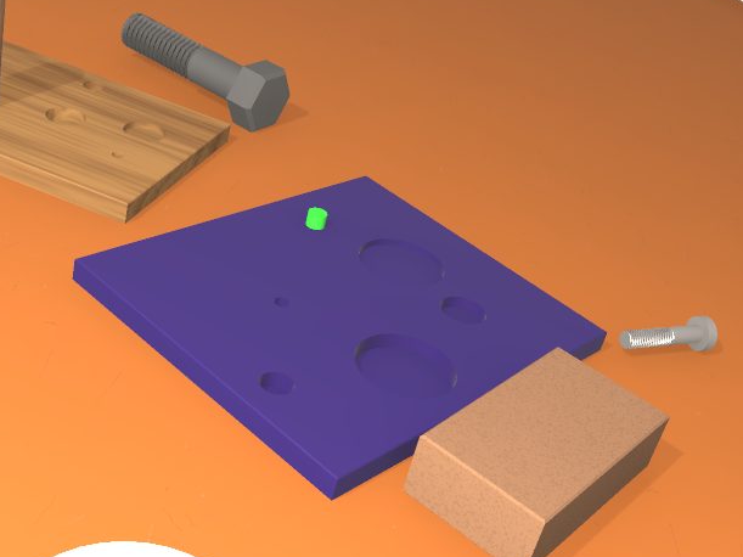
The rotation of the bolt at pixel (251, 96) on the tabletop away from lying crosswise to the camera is 35 deg.
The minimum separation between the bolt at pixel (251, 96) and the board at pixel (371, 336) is 0.07 meters.
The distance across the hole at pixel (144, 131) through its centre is 0.02 meters.
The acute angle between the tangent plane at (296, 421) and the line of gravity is 90 deg.
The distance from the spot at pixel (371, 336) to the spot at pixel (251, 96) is 0.18 meters.
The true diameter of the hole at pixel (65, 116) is 0.02 meters.
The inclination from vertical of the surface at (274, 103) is 0 deg.
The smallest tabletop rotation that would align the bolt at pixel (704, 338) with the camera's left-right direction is 24 deg.
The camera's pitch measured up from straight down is 59 deg.
